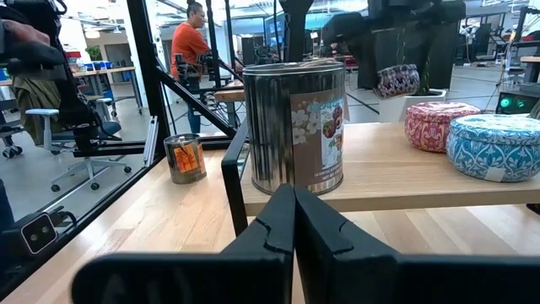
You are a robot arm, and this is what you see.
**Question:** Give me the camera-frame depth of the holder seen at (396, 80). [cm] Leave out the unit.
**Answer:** 38.0

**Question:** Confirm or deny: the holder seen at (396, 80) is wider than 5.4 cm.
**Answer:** No.

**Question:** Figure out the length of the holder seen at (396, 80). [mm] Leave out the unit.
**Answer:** 59

